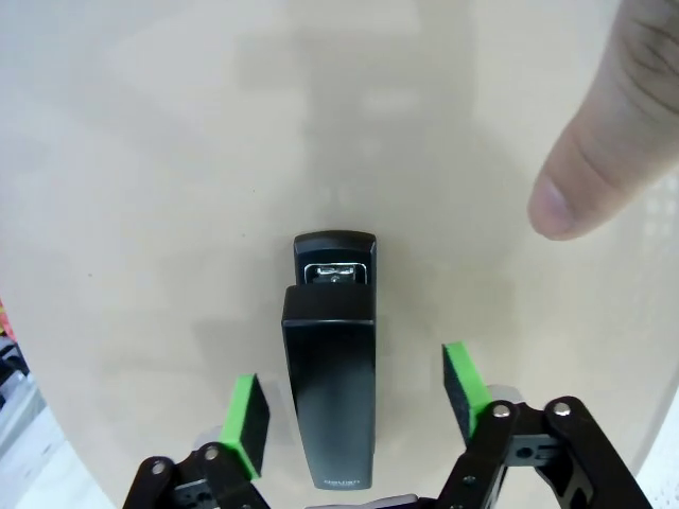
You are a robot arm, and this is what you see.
Next, the distance between the small black stapler at (332, 371) and the spot at (143, 300). Report lengths in mm. No need to be exact. Number only.
Answer: 89
Next, the distance between the spot at (295, 444) and the spot at (34, 344). Report lengths in mm. No need to be exact. Number only.
Answer: 148
Next, the distance between the spot at (351, 258) and the spot at (66, 464). Report lengths in mm. No need to be exact. Number only.
Answer: 1495
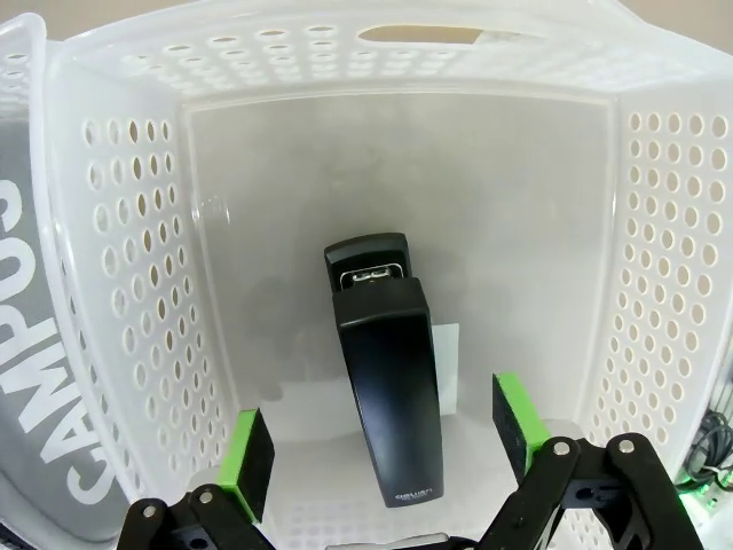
Next, the distance between the small black stapler at (384, 389) and the pouch at (34, 344). Report lengths in mm. No need to be exact. Number only.
Answer: 151
Next, the distance between the spot at (251, 473) and the spot at (600, 218). Report lengths in mm. No need to be exact. Number only.
Answer: 184
Next, the distance between the spot at (566, 125) and the spot at (135, 265). Report lengths in mm. No need to be exact. Number only.
Answer: 184
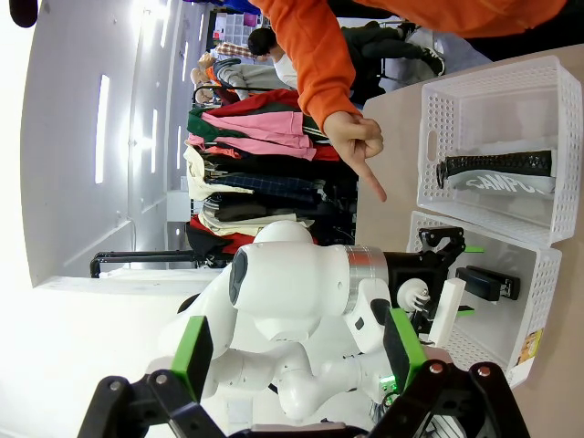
Next, the distance between the grey pouch at (511, 182) and the spot at (183, 424). Report lengths in mm. No need to be exact. Number only.
Answer: 415
Next, the distance between the spot at (42, 90) and the spot at (70, 253). Report lengths in mm. No need to be exact. Number only.
Answer: 1305
Next, the distance between the spot at (305, 160) and the spot at (488, 171). Report lengths in mm. No need to be exact. Number only.
Answer: 1593
